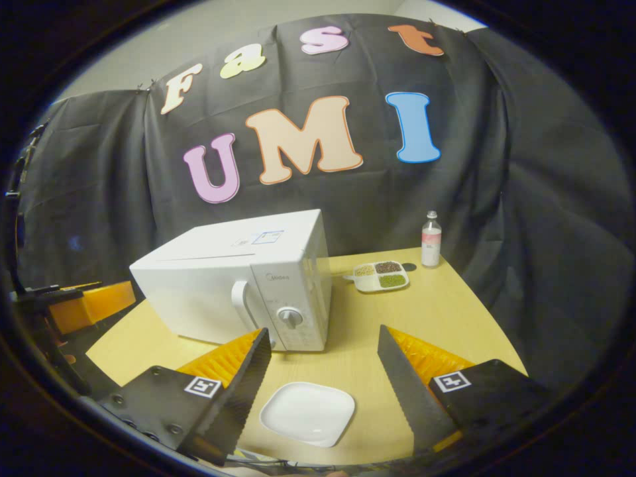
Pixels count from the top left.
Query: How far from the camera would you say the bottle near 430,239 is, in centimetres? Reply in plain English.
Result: The bottle near 430,239 lies at roughly 54.8 cm from the camera.
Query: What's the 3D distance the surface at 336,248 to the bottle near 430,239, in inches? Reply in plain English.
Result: The 3D distance between the surface at 336,248 and the bottle near 430,239 comes to 13.3 in.
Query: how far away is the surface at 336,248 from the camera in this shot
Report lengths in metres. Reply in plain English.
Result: In this image, the depth of the surface at 336,248 is roughly 0.766 m.
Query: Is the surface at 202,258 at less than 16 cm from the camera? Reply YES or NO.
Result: NO
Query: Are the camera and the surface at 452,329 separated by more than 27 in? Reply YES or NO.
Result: NO
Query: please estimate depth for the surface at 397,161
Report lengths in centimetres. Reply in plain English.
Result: The surface at 397,161 lies at roughly 60.6 cm from the camera.
